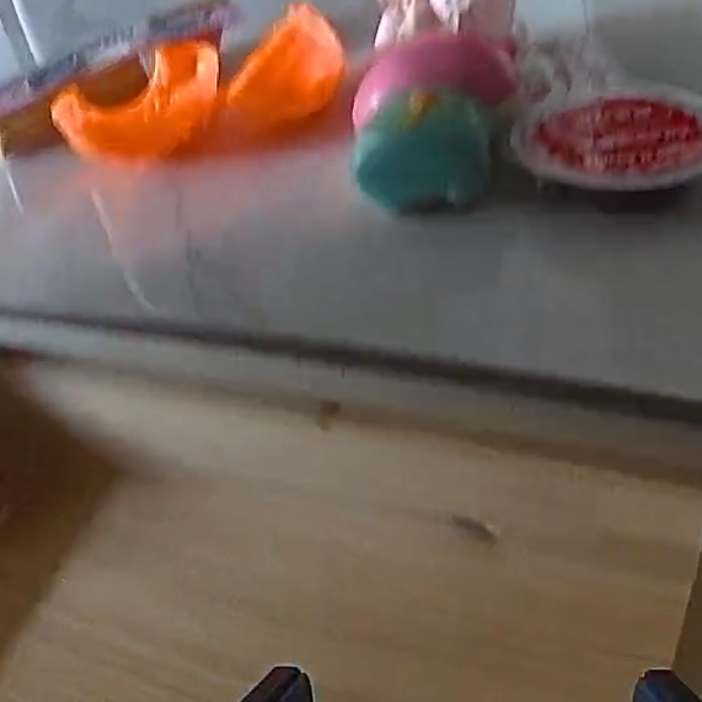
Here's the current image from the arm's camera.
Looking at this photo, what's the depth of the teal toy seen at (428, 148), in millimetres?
Roughly 222 millimetres.
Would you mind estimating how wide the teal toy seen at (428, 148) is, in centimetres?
3.6 centimetres wide.
